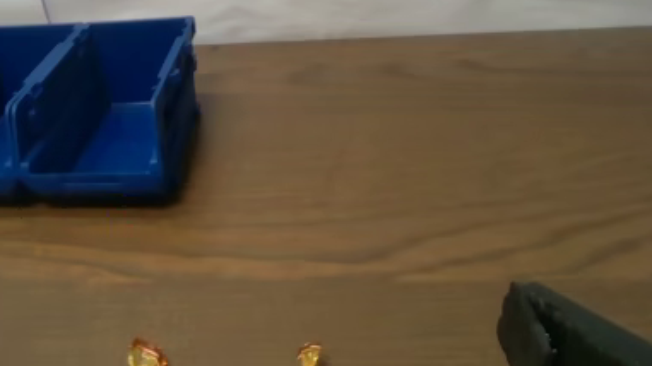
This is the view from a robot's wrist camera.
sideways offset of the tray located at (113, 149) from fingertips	11 centimeters left
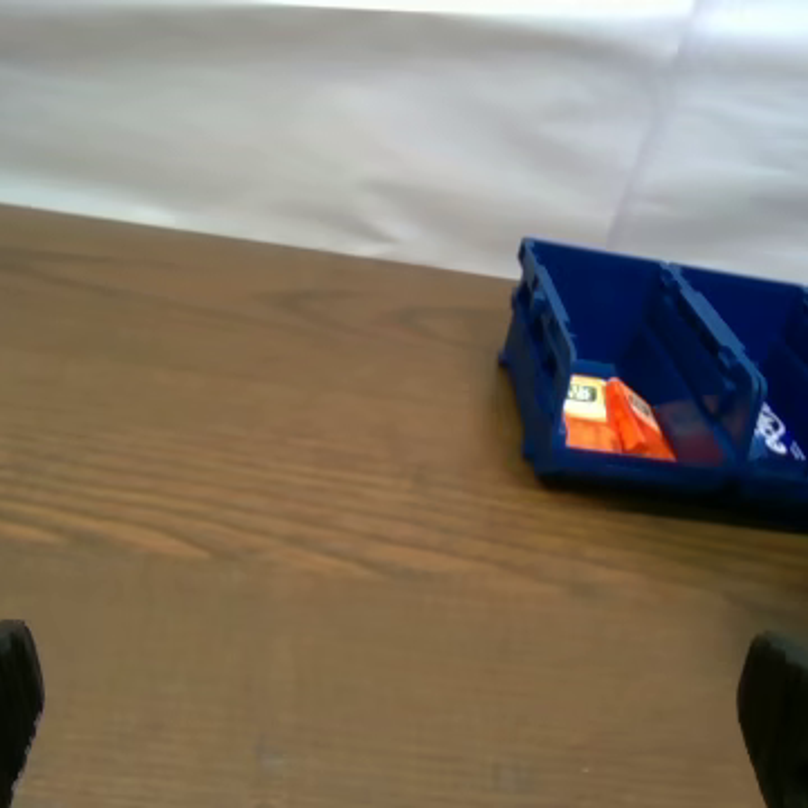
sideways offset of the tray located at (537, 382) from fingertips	7 centimeters right
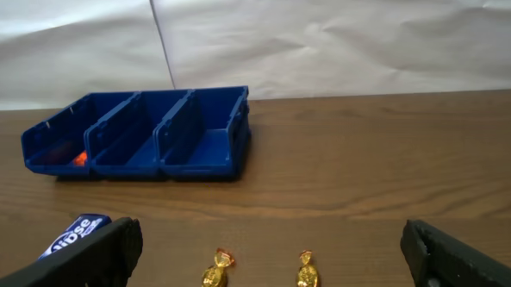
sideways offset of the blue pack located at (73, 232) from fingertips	22 centimeters left
